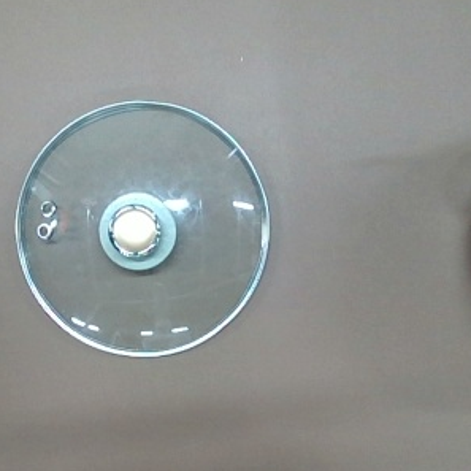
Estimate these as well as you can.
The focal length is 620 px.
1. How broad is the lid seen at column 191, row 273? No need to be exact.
24 centimetres
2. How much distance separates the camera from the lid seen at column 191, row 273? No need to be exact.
59 centimetres
